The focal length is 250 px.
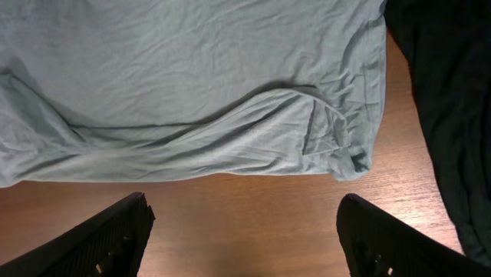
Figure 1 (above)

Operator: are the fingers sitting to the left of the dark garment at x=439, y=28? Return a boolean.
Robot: true
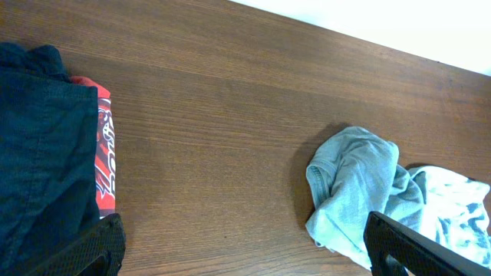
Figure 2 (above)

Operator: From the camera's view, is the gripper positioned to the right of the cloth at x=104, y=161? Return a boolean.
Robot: true
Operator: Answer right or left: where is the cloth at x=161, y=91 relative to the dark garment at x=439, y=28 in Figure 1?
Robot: left
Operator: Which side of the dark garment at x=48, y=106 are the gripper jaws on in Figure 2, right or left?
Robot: right
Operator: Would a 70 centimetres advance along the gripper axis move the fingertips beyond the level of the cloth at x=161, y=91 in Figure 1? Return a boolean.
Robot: true
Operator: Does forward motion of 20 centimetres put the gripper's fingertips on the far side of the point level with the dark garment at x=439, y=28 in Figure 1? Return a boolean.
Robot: false
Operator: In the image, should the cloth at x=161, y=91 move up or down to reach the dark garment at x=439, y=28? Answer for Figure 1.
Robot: up
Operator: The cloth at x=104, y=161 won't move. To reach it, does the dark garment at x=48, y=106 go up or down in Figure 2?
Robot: down
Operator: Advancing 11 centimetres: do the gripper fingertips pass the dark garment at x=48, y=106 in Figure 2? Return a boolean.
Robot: false
